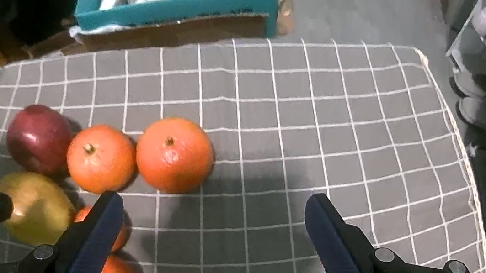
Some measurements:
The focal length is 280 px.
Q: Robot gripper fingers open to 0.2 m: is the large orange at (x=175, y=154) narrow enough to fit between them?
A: yes
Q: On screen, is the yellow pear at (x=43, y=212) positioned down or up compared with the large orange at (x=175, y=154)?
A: down
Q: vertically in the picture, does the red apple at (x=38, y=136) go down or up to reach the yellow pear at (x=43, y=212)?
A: down
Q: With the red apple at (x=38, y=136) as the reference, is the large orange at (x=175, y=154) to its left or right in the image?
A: right
